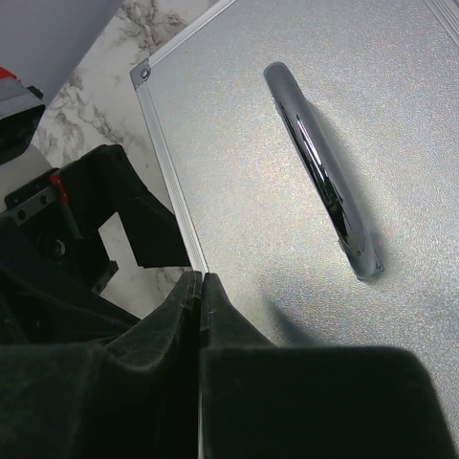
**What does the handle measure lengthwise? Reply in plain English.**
Along its longest axis, the handle measures 9.1 centimetres.

